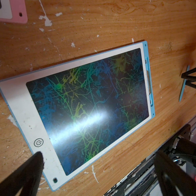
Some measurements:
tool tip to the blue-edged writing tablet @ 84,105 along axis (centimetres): 11
